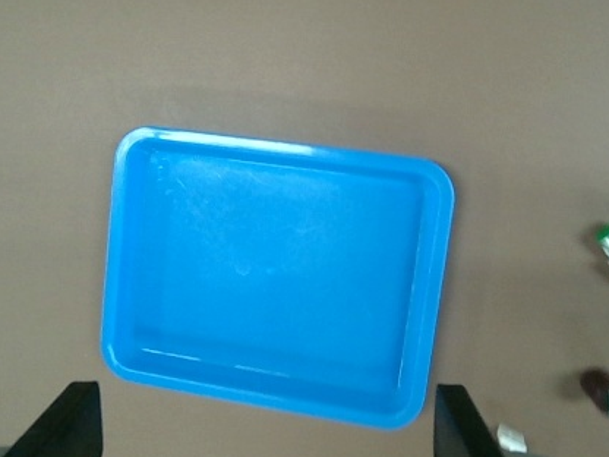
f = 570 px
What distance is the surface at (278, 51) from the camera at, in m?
0.553
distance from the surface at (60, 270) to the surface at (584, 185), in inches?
21.4
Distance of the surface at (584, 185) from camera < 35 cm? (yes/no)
No
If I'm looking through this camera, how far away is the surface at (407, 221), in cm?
55.8
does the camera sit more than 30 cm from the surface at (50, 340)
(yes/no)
Yes
